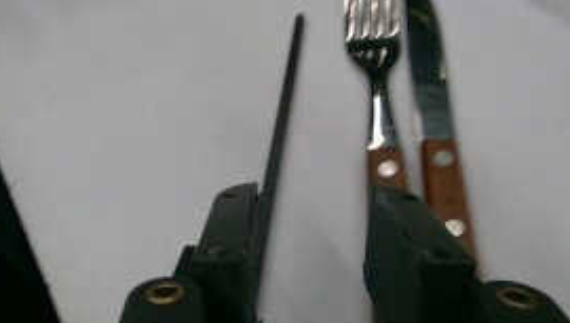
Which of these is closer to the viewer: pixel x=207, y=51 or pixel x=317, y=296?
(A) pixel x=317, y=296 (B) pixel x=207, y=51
(A)

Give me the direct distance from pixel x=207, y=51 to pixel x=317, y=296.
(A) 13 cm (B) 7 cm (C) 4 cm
(A)

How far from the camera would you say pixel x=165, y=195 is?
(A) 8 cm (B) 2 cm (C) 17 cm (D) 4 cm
(C)

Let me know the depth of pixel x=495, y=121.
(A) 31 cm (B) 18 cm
(B)

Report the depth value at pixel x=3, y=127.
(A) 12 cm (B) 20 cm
(B)

